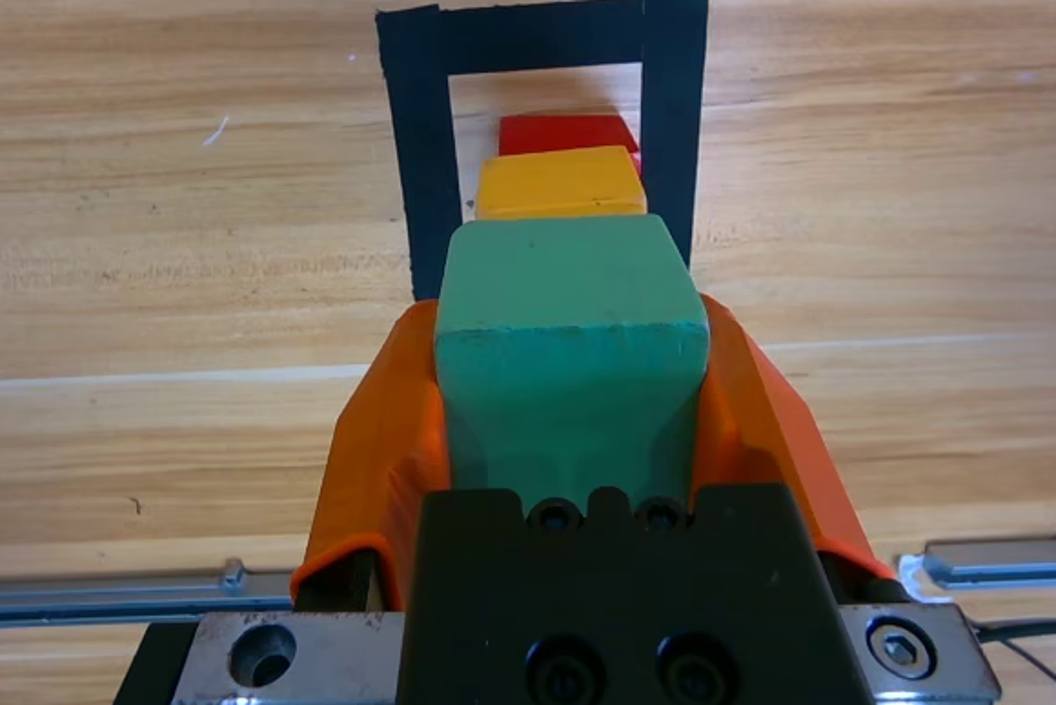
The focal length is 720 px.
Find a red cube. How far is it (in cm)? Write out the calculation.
Position in the image: (567, 133)
Opposite edges: (499, 125), (637, 145)
Apparent size = √((637 - 499)² + (145 - 125)²) = 139 px
Actual size ≈ 4.6 cm
Distance from the camera = focal length · actual size / apparent size = 720 · 4.6 / 139 = 23.8 cm
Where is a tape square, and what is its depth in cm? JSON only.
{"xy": [412, 133], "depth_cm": 23.9}
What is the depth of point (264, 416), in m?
0.294
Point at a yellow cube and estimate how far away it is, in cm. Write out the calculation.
Position in the image: (558, 184)
Opposite edges: (480, 187), (638, 179)
Apparent size = √((638 - 480)² + (187 - 179)²) = 158 px
Actual size ≈ 3.8 cm
Distance from the camera = focal length · actual size / apparent size = 720 · 3.8 / 158 = 17.3 cm
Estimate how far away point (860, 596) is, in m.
0.084
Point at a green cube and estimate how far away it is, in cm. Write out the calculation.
Position in the image: (570, 334)
Opposite edges: (438, 368), (707, 358)
Apparent size = √((707 - 438)² + (368 - 358)²) = 269 px
Actual size ≈ 4.2 cm
Distance from the camera = focal length · actual size / apparent size = 720 · 4.2 / 269 = 11.2 cm
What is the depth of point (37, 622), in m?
0.332
